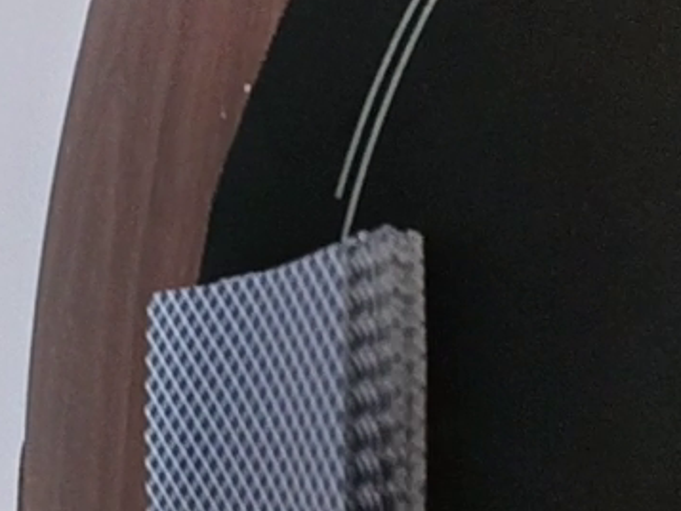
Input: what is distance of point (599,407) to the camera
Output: Roughly 0.100m from the viewpoint.
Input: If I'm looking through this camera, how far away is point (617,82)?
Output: 0.110m, roughly.
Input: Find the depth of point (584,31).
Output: Roughly 0.117m.
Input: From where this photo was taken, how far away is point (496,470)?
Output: Roughly 0.110m from the viewpoint.
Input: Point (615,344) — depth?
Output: Somewhere near 0.101m.
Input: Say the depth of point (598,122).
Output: Roughly 0.111m.
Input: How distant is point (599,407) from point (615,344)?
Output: 0.011m
